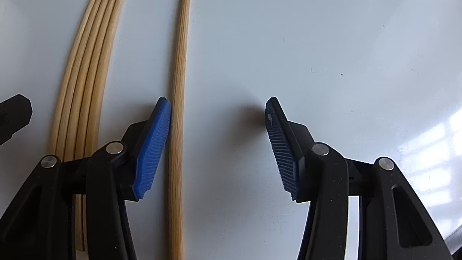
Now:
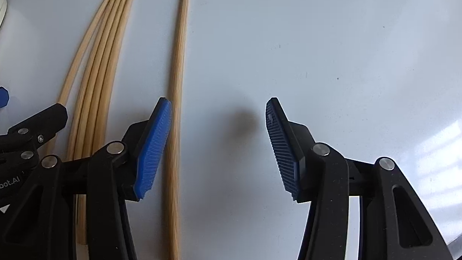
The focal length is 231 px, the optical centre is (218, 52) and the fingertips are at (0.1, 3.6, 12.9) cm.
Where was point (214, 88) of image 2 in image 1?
[217, 85]
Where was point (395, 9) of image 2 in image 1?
[393, 9]
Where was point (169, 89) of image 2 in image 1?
[169, 86]
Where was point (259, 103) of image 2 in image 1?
[261, 100]
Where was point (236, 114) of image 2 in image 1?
[238, 111]
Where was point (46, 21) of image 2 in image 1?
[34, 7]
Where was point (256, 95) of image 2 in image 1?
[258, 92]
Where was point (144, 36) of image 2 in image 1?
[139, 26]
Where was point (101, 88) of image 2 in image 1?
[93, 82]
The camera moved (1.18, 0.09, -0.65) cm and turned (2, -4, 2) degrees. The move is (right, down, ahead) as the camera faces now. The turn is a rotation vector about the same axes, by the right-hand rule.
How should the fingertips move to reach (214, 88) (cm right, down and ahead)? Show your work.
Same point in image 1: (217, 85)
Lens distortion: small
With the camera's turn undone = (217, 85) rotated by (-2, 4, -2) degrees = (234, 93)
Disparity in x = 234 − 214 = 20 px
Pixels from centre = 234 − 218 = 16 px
Depth = (focal length × move right − pixels from centre × move ahead) / disparity = (231 × 1.18 − 16 × (-0.65)) / 20 = (272.58 − (-10.4)) / 20 = 282.98 / 20 = 14.1 cm
Right of the camera = (x − centre x) × depth / focal length = (214 − 218) × 14.1 / 231 = -0.2 cm
Down from the camera = (y − centre y) × depth / focal length = (88 − 52) × 14.1 / 231 = 2.2 cm
From the fingertips = (right, down, depth) − fingertips = (-0.2, 2.2, 14.1) − (0.1, 3.6, 12.9) = (-0.3, -1.4, 1.2) cm
Between the fingers? no
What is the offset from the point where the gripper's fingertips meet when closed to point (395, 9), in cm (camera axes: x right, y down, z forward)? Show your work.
Same point in image 1: (393, 9)
Lens distortion: large, but it mostly cancels out here
With the camera's turn undone = (393, 9) rotated by (-2, 4, -2) degrees = (417, 8)
Disparity in x = 417 − 395 = 22 px
Pixels from centre = 417 − 218 = 199 px
Depth = (focal length × move right − pixels from centre × move ahead) / disparity = (231 × 1.18 − 199 × (-0.65)) / 22 = (272.58 − (-129.35)) / 22 = 401.93 / 22 = 18.3 cm
Right of the camera ≈ 18.3 cm
Down from the camera ≈ -4.4 cm
From the fingertips = (right, down, depth) − fingertips = (18.3, -4.4, 18.3) − (0.1, 3.6, 12.9) = (18.2, -8.0, 5.4) cm
Between the fingers? no
